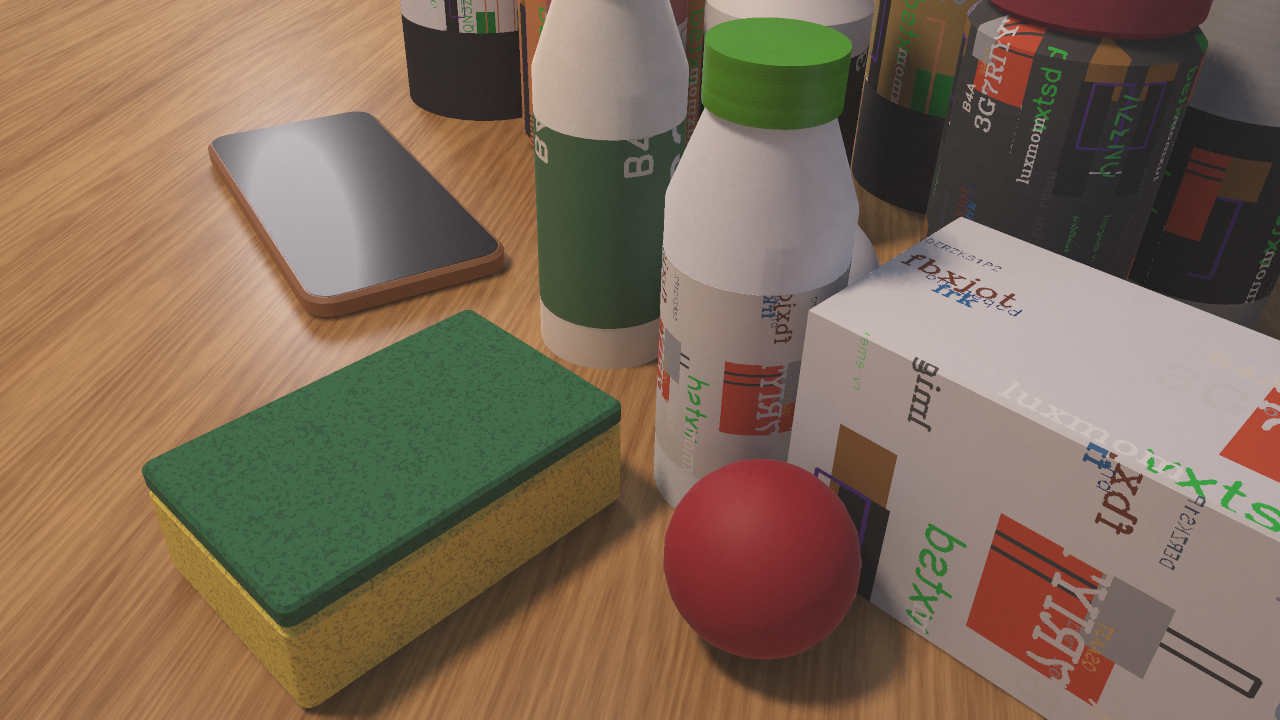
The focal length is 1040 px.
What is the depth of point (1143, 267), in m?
0.335
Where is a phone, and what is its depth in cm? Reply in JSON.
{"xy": [352, 213], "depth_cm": 37.8}
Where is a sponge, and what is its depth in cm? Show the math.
Pixel: (384, 496)
Opposite edges: (207, 601), (554, 361)
Apparent size = √((554 − 207)² + (601 − 361)²) = 422 px
Physical size ≈ 9.7 cm
Distance from the camera = focal length × physical size / apparent size = 1040 × 9.7 / 422 = 23.9 cm
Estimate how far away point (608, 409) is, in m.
0.250
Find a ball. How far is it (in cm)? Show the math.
Pixel: (762, 559)
Opposite edges: (717, 470), (806, 649)
Apparent size = √((806 − 717)² + (649 − 470)²) = 200 px
Physical size ≈ 4.1 cm
Distance from the camera = focal length × physical size / apparent size = 1040 × 4.1 / 200 = 21.3 cm
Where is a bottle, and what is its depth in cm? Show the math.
Pixel: (750, 244)
Opposite edges: (662, 259), (849, 269)
Apparent size = √((849 − 662)² + (269 − 259)²) = 187 px
Physical size ≈ 4.2 cm
Distance from the camera = focal length × physical size / apparent size = 1040 × 4.2 / 187 = 23.4 cm
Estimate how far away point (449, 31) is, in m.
0.449
